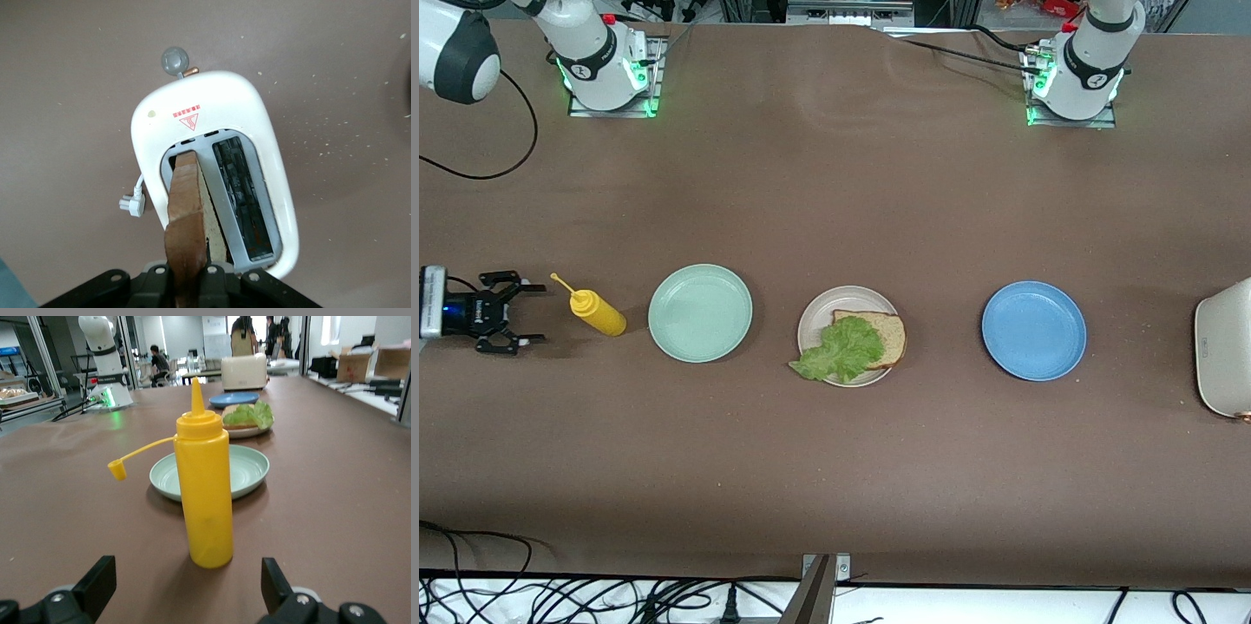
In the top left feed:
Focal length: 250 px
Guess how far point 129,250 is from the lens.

Point 129,250 lies at roughly 17.3 inches from the camera.

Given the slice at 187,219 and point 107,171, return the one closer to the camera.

Measured from the camera, the closer of the slice at 187,219 and point 107,171 is the slice at 187,219.

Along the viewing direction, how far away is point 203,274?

Looking through the camera, point 203,274 is about 4.5 inches away.

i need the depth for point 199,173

The camera is separated from point 199,173 by 7.9 inches.

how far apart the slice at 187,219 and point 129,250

The straight-line distance between the slice at 187,219 and point 129,250 is 14.1 inches.

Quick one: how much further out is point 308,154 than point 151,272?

The depth of point 308,154 exceeds that of point 151,272 by 10.4 inches.

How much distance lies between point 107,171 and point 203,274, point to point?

The vector from point 107,171 to point 203,274 has a length of 13.1 inches.

